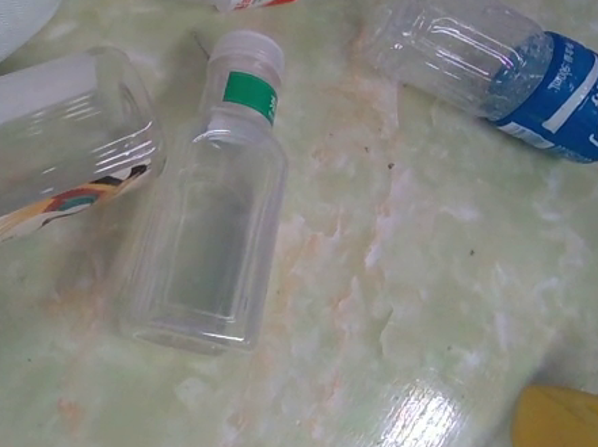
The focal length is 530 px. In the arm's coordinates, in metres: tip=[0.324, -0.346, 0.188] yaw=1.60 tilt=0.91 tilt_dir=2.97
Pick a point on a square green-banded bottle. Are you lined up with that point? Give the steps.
Square green-banded bottle: pixel (209, 225)
Going straight down, the gripper lands at: (161, 404)
Gap right in the picture ≈ 0.018 m
Gap up in the picture ≈ 0.087 m
Picture right, in the arm's axes = (cos(yaw), sin(yaw)) = (cos(1.60), sin(1.60)) = (-0.029, 1.000)
Picture up, in the arm's axes = (-sin(yaw), cos(yaw)) = (-1.000, -0.029)
Move = gap right * picture right + gap up * picture up = 0.018 * (-0.029, 1.000) + 0.087 * (-1.000, -0.029) = (-0.088, 0.015) m
Target = tip + move = (0.324, -0.346) + (-0.088, 0.015) = (0.236, -0.331) m
Distance to move = sqrt((-0.088)^2 + 0.015^2) = 0.089 m
Lined up (within 0.02 m)? 0.089 >= 0.02, so no
